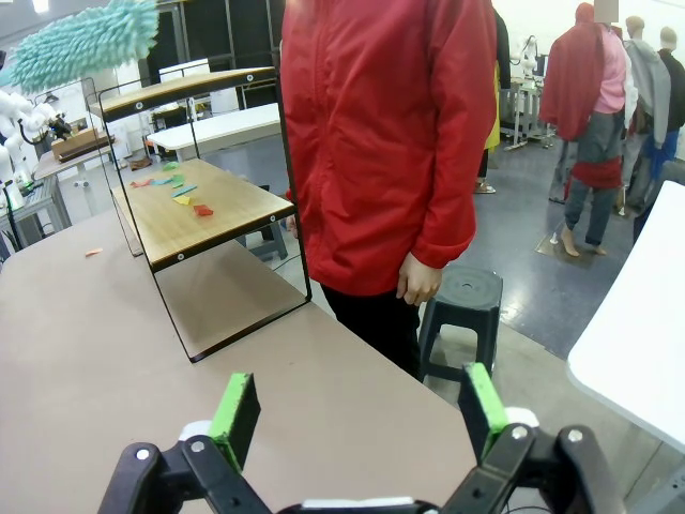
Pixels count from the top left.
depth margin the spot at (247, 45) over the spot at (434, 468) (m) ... 5.58
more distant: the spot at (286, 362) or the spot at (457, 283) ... spot at (457, 283)
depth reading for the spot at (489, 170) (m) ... 3.46
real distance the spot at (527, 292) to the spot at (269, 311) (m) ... 1.69
